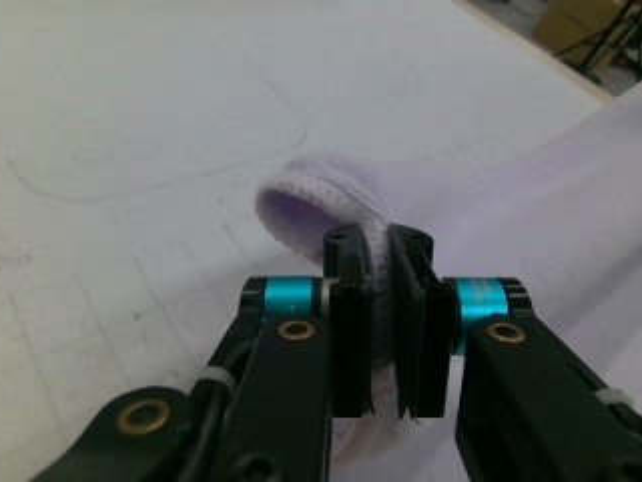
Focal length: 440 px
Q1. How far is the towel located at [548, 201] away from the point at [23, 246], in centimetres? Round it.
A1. 23 cm.

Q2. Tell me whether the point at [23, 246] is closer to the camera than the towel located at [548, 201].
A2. Yes.

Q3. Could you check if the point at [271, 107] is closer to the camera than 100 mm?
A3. No.

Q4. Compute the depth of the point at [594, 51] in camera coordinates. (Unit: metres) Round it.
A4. 2.39 m.

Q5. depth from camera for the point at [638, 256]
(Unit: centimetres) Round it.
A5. 26 cm.

